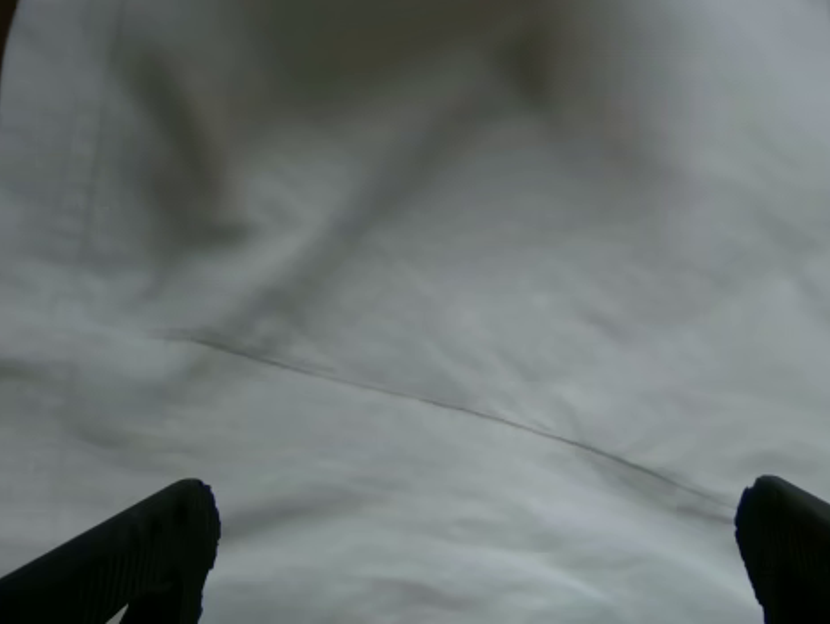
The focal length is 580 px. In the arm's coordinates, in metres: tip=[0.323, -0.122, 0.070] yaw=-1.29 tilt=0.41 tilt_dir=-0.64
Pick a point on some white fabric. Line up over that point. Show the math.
White fabric: at (472, 264)
Where the gripper would land: (387, 364)
Offset right in the picture: about 0.026 m
Offset up in the picture: about 0.028 m
Picture right, in the arm's axes = (cos(yaw), sin(yaw)) = (cos(-1.29), sin(-1.29)) = (0.277, -0.961)
Picture up, in the arm's axes = (-sin(yaw), cos(yaw)) = (0.961, 0.277)
Move = offset right * picture right + offset up * picture up = 0.026 * (0.277, -0.961) + 0.028 * (0.961, 0.277) = (0.034, -0.017) m
Target = tip + move = (0.323, -0.122) + (0.034, -0.017) = (0.357, -0.139) m
Distance to move = sqrt(0.034^2 + (-0.017)^2) = 0.038 m
Lined up before moving (within 0.02 m)? 0.038 >= 0.02, so no
